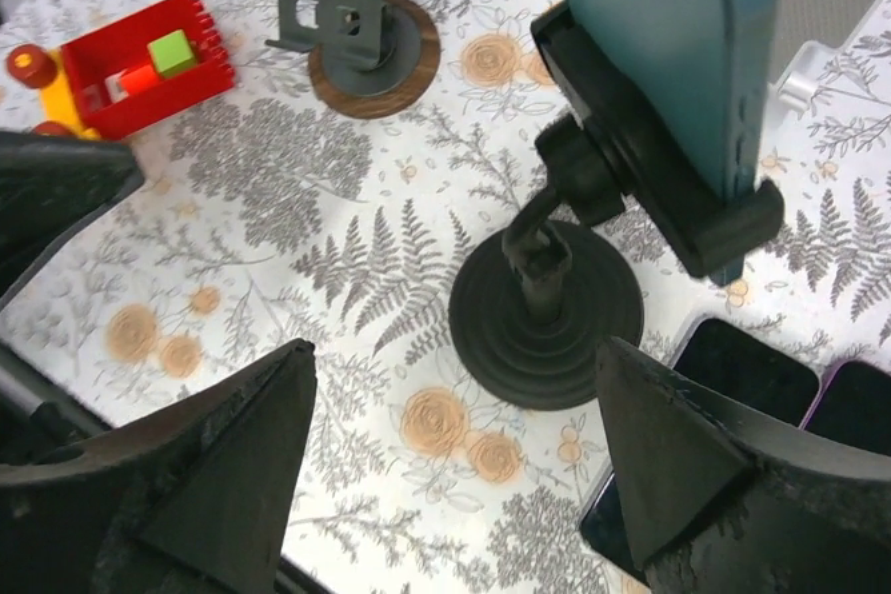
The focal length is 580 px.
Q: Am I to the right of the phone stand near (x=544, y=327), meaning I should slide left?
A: no
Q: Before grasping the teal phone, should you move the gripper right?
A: yes
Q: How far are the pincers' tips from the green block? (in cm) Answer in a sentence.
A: I estimate 35.8 centimeters.
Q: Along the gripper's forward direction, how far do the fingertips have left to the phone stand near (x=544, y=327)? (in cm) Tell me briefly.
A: 10.7 centimeters or so.
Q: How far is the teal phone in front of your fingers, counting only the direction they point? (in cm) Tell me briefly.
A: 0.9 centimeters ahead.
